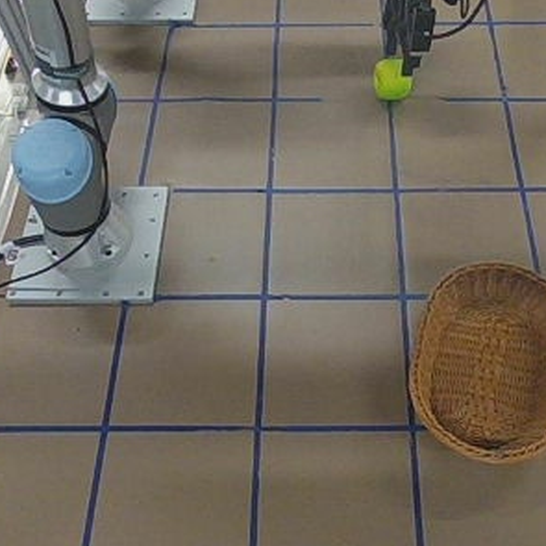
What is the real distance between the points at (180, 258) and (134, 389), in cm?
26.3
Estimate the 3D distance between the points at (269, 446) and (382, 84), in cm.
77.3
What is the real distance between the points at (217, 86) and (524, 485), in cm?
100.8
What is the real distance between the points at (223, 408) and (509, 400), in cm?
45.0
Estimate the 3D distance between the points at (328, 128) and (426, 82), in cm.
24.8
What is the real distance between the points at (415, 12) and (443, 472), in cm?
64.8
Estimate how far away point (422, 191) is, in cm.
129.8
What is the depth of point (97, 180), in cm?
108.1
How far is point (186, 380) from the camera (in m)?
1.107
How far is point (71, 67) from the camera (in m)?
1.021
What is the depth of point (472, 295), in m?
1.156
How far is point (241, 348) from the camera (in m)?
1.132
